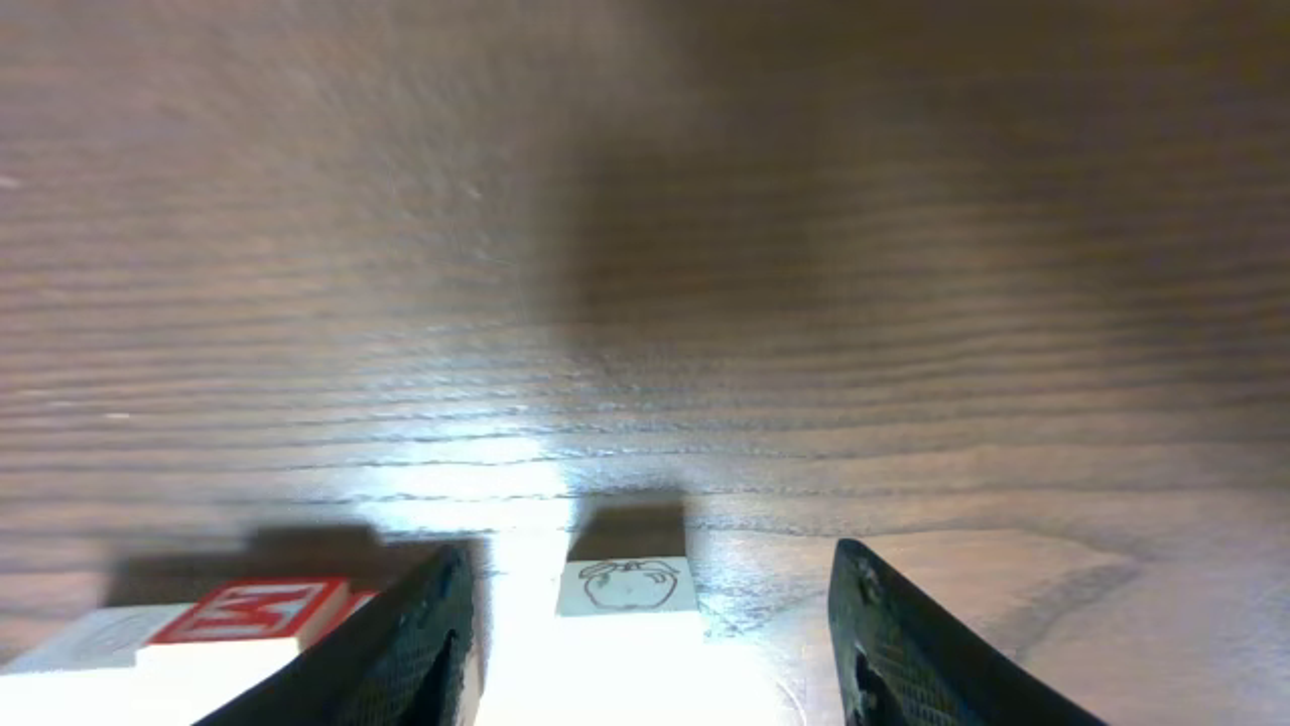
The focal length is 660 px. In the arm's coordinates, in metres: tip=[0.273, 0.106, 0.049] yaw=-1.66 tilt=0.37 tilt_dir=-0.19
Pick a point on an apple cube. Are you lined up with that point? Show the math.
Apple cube: at (629, 585)
Where the gripper would land: (629, 489)
Error right in the image ≈ 0.000 m
Error up in the image ≈ -0.018 m
Image right, in the arm's axes = (cos(yaw), sin(yaw)) = (cos(-1.66), sin(-1.66)) = (-0.089, -0.996)
Image up, in the arm's axes = (-sin(yaw), cos(yaw)) = (0.996, -0.089)
Move = error right * image right + error up * image up = 0.000 * (-0.089, -0.996) + (-0.018) * (0.996, -0.089) = (-0.018, 0.002) m
Goal = tip + move = (0.273, 0.106) + (-0.018, 0.002) = (0.255, 0.108) m
Distance to move = sqrt((-0.018)^2 + 0.002^2) = 0.018 m
Lined up (within 0.02 m)? 0.018 < 0.02, so yes
